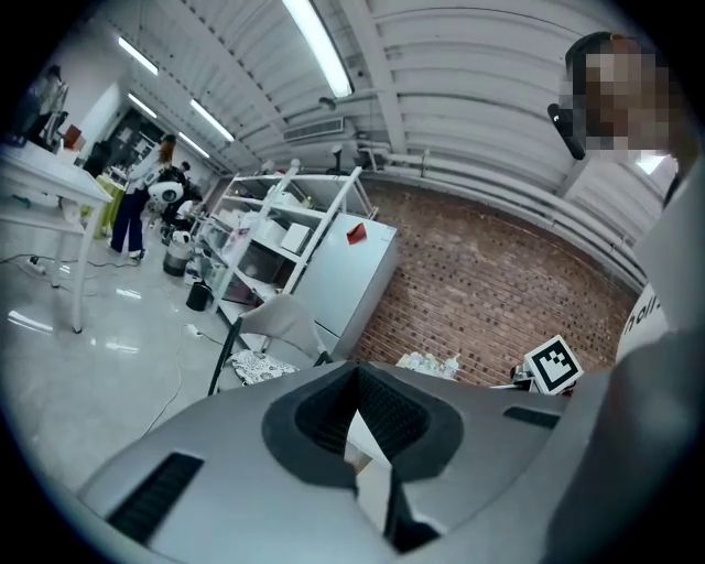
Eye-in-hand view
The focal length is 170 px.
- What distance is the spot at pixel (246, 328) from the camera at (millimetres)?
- 733 millimetres
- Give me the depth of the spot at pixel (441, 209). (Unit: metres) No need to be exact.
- 1.70 metres
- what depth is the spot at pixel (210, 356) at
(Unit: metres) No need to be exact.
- 1.00 metres
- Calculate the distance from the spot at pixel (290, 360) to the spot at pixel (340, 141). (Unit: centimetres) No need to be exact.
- 252 centimetres
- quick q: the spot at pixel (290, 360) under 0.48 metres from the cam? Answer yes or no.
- no
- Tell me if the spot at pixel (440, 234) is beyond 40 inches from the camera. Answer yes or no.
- yes
